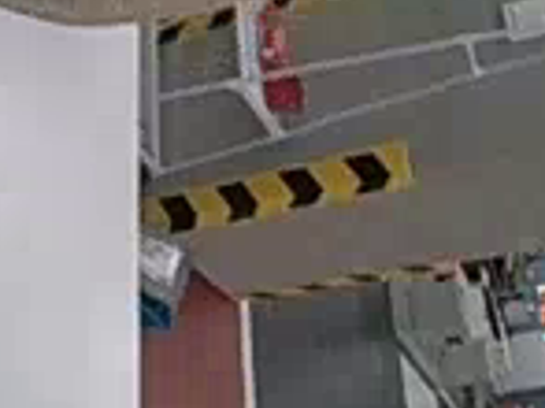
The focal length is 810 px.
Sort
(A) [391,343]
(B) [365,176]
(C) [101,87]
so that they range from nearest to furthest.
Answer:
(C) [101,87], (B) [365,176], (A) [391,343]

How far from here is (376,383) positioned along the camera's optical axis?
18.451 ft

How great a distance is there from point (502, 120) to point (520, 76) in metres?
0.131

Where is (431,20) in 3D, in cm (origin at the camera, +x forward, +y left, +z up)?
(234.4, -43.9, 51.6)

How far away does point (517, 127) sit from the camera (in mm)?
2145

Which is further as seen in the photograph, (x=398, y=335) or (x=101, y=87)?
(x=398, y=335)

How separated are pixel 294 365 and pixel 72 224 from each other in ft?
11.172

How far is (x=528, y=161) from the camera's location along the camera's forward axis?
2.208 meters

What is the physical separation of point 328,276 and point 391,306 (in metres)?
4.092

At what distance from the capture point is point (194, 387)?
2.573 metres

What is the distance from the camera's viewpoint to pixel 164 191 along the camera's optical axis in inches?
94.19

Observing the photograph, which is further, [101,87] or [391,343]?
[391,343]

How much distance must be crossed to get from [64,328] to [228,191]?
6.403ft

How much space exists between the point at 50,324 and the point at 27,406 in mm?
45

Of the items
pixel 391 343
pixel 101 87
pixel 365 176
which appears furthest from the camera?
pixel 391 343

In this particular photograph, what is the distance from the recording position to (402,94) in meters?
2.262

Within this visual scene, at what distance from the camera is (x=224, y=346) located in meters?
2.923

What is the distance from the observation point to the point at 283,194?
230.1 centimetres

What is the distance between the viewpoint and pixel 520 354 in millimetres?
14082

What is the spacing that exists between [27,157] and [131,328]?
0.120 metres

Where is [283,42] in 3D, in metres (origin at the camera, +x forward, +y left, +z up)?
(2.245, -0.023, 0.443)

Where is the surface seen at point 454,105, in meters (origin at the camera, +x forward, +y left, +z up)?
(2.221, -0.474, 0.261)
